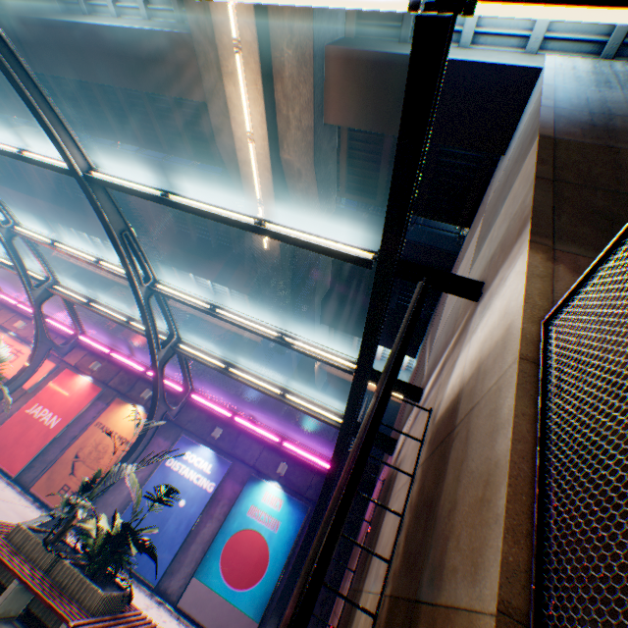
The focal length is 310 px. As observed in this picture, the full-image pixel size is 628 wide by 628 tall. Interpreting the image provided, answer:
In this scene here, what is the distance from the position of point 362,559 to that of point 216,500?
730cm

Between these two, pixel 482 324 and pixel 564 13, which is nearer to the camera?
pixel 564 13

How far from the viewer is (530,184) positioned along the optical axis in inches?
160

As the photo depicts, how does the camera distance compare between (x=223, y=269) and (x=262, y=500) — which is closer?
(x=262, y=500)

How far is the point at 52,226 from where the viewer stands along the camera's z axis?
3072 centimetres

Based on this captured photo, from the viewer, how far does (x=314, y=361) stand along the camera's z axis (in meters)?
21.5

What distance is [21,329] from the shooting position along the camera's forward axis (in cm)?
1756

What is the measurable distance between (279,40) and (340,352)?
17.0 metres

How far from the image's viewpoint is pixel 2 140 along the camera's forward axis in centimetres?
2436

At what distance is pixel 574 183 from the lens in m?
3.90

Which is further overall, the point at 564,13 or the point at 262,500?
the point at 262,500

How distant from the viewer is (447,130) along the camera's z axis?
952cm

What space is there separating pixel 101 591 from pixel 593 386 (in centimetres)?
816

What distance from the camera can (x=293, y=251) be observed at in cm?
1577

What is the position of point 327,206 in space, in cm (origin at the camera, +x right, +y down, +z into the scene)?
(59, -475, 1389)

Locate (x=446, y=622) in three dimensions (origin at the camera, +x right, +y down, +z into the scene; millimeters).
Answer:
(778, 1806, 1838)

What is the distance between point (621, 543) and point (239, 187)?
15469 mm

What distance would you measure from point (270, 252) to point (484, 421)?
13.3 meters

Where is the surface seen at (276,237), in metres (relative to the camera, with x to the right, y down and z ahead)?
(-0.69, -1.39, 5.75)

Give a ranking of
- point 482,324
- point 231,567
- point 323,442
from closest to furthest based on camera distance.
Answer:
1. point 482,324
2. point 231,567
3. point 323,442

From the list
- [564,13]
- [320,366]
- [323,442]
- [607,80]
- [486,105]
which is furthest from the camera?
[320,366]

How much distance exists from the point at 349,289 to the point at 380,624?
15891mm

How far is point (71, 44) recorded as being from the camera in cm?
1349
